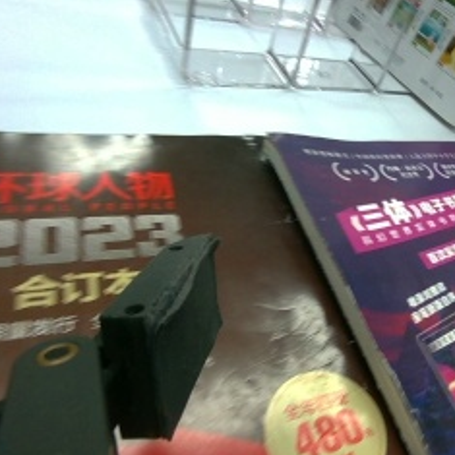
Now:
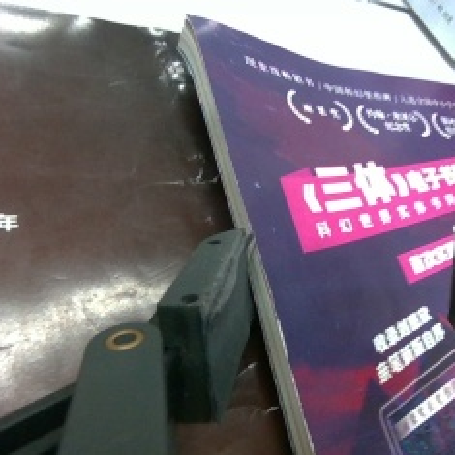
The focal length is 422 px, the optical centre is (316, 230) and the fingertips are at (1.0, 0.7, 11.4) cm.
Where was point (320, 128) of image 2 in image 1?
[356, 182]
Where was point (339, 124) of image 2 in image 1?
[369, 178]
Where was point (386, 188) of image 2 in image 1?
[406, 214]
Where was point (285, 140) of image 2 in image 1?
[335, 192]
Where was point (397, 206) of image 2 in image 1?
[415, 223]
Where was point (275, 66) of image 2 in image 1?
[323, 150]
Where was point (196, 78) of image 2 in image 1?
[276, 166]
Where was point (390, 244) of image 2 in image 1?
[412, 246]
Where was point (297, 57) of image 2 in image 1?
[335, 141]
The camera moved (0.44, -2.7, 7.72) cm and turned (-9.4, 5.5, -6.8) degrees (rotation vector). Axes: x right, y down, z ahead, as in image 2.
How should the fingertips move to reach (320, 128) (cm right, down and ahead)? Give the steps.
Match in image 1: (356, 182)
Lens distortion: small
Without the rotation = (356, 182) rotated by (9.4, -5.5, 6.8) degrees = (326, 113)
Disparity in y = 113 − 128 = -15 px
Pixels from centre = 113 − 230 = -117 px
Depth = (focal length × move down − pixels from centre × move ahead) ÷ disparity = (422 × (-2.7) − (-117) × 7.72) ÷ (-15) = (-1139.4 − (-903.24)) ÷ (-15) = -236.16 ÷ (-15) = 15.7 cm
Right of the camera = (x − centre x) × depth ÷ focal length = (320 − 316) × 15.7 ÷ 422 = 0.1 cm
Down from the camera = (y − centre y) × depth ÷ focal length = (128 − 230) × 15.7 ÷ 422 = -3.8 cm
Offset = (right, down, depth) − fingertips = (0.1, -3.8, 15.7) − (1.0, 0.7, 11.4) = (-0.9, -4.5, 4.3) cm
Between the fingers? no
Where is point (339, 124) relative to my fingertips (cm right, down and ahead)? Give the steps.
Match in image 1: (369, 178)
Lens distortion: small, but the point shifts too little to triangulate reliably
Depth ≈ 15.5 cm
Right of the camera = (x − centre x) × depth ÷ focal length = (339 − 316) × 15.5 ÷ 422 = 0.8 cm
Down from the camera = (y − centre y) × depth ÷ focal length = (124 − 230) × 15.5 ÷ 422 = -3.9 cm
Offset = (right, down, depth) − fingertips = (0.8, -3.9, 15.5) − (1.0, 0.7, 11.4) = (-0.2, -4.6, 4.1) cm
Between the fingers? no
